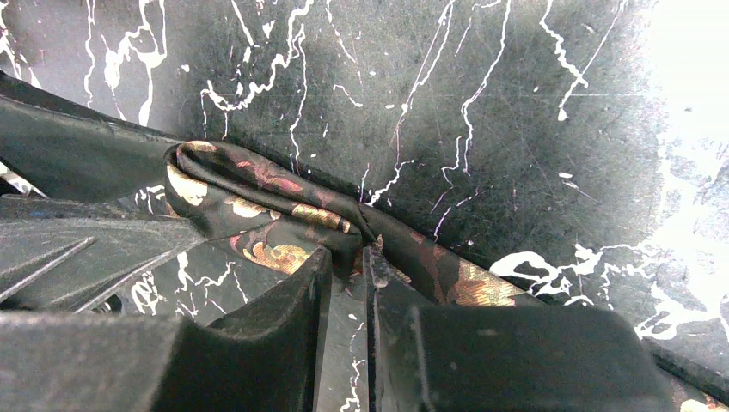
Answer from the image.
> What's nearer the camera in this picture, point (676, 159) or point (113, 56)?
Point (676, 159).
> What's nearer the camera in this picture, point (548, 103) or point (205, 69)?
Point (548, 103).
> What's nearer the camera in this picture, point (688, 290) or point (195, 159)?
Point (688, 290).
> Compute the norm of the vector from point (676, 159) to point (688, 290). (Unit: millimetres) Roughly is fine.
40 millimetres.
> Checking: how far is point (89, 165) from my camera right now? (Unit: millimetres) Roughly is fine.
163 millimetres.
> Estimate the distance that separates point (548, 103) and point (195, 159). (Unit: millimetres) Roughly is fine.
136 millimetres.
> Based on this photo, what's the distance between point (205, 69) and point (113, 56)? (Unit: millimetres) Roughly is fine.
66 millimetres.
